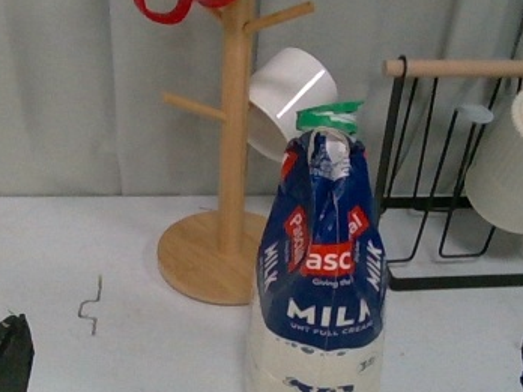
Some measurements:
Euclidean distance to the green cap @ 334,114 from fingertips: 20.3 centimeters.
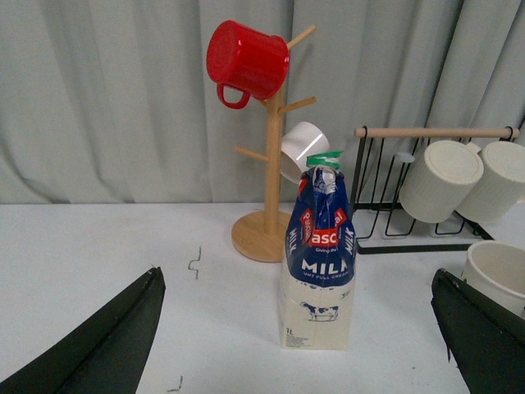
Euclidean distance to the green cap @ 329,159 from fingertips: 20.2 centimeters.
